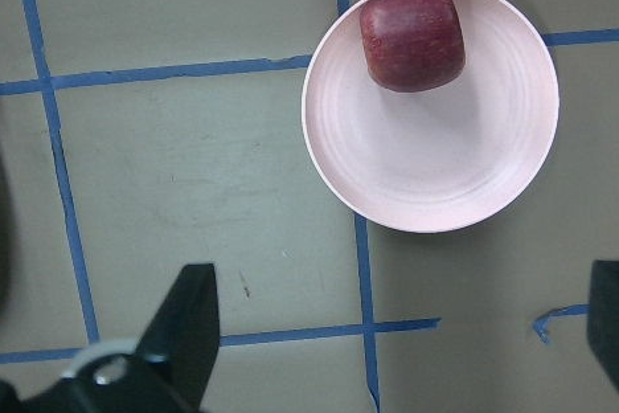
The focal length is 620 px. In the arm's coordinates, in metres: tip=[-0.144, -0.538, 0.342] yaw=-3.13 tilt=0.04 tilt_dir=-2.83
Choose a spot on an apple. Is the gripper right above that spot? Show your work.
Apple: pixel (413, 37)
Going straight down, the gripper lands at: (363, 97)
Error right in the image: about 0.031 m
Error up in the image: about 0.049 m
Image right, in the arm's axes = (cos(yaw), sin(yaw)) = (cos(-3.13), sin(-3.13)) = (-1.000, -0.012)
Image up, in the arm's axes = (-sin(yaw), cos(yaw)) = (0.012, -1.000)
Move = error right * image right + error up * image up = 0.031 * (-1.000, -0.012) + 0.049 * (0.012, -1.000) = (-0.030, -0.049) m
New position = tip + move = (-0.144, -0.538) + (-0.030, -0.049) = (-0.174, -0.587) m
Distance to move = sqrt((-0.030)^2 + (-0.049)^2) = 0.057 m
Lined up (within 0.02 m)? 0.057 >= 0.02, so no
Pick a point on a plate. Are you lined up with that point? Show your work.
Plate: pixel (438, 172)
Going straight down, the gripper lands at: (363, 97)
Error right in the image: about 0.059 m
Error up in the image: about -0.064 m
Image right, in the arm's axes = (cos(yaw), sin(yaw)) = (cos(-3.13), sin(-3.13)) = (-1.000, -0.012)
Image up, in the arm's axes = (-sin(yaw), cos(yaw)) = (0.012, -1.000)
Move = error right * image right + error up * image up = 0.059 * (-1.000, -0.012) + (-0.064) * (0.012, -1.000) = (-0.060, 0.063) m
New position = tip + move = (-0.144, -0.538) + (-0.060, 0.063) = (-0.204, -0.475) m
Distance to move = sqrt((-0.060)^2 + 0.063^2) = 0.087 m
Lined up (within 0.02 m)? 0.087 >= 0.02, so no
